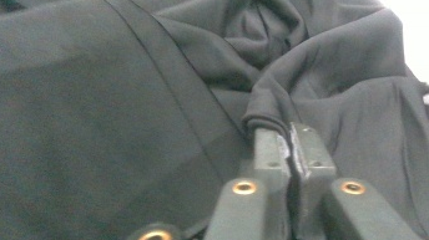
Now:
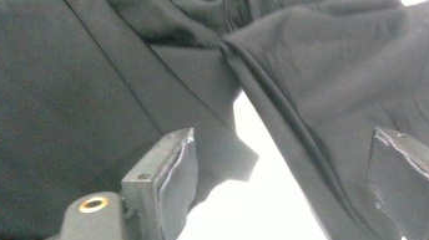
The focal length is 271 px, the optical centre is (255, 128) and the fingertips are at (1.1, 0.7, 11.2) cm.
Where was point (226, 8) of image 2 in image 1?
[270, 48]
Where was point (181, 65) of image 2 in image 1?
[235, 110]
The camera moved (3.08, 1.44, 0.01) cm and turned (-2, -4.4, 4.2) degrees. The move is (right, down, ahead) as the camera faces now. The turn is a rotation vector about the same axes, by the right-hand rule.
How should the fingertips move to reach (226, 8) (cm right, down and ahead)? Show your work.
In image 1: (270, 48)
Lens distortion: small
With the camera's turn undone = (270, 48) rotated by (2, 4.4, -4.2) degrees = (285, 35)
Parallax in x = 285 - 226 = 59 px
Pixels from centre = 285 - 255 = 30 px
Depth = (focal length * move right - pixels from centre * move ahead) / parallax = (271 * 3.08 - 30 * 0.01) / 59 = (834.68 - 0.3) / 59 = 834.38 / 59 = 14.1 cm
Right of the camera = (x - centre x) * depth / focal length = (226 - 255) * 14.1 / 271 = -1.5 cm
Down from the camera = (y - centre y) * depth / focal length = (8 - 128) * 14.1 / 271 = -6.2 cm
Offset = (right, down, depth) - fingertips = (-1.5, -6.2, 14.1) - (1.1, 0.7, 11.2) = (-2.6, -6.9, 2.9) cm
Between the fingers? no
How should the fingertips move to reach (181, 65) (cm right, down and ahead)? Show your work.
In image 1: (235, 110)
Lens distortion: small
With the camera's turn undone = (235, 110) rotated by (2, 4.4, -4.2) degrees = (254, 101)
Parallax in x = 254 - 181 = 73 px
Pixels from centre = 254 - 255 = -1 px
Depth = (focal length * move right - pixels from centre * move ahead) / parallax = (271 * 3.08 - (-1) * 0.01) / 73 = (834.68 - (-0.01)) / 73 = 834.69 / 73 = 11.4 cm
Right of the camera = (x - centre x) * depth / focal length = (181 - 255) * 11.4 / 271 = -3.1 cm
Down from the camera = (y - centre y) * depth / focal length = (65 - 128) * 11.4 / 271 = -2.7 cm
Offset = (right, down, depth) - fingertips = (-3.1, -2.7, 11.4) - (1.1, 0.7, 11.2) = (-4.2, -3.4, 0.2) cm
Between the fingers? no
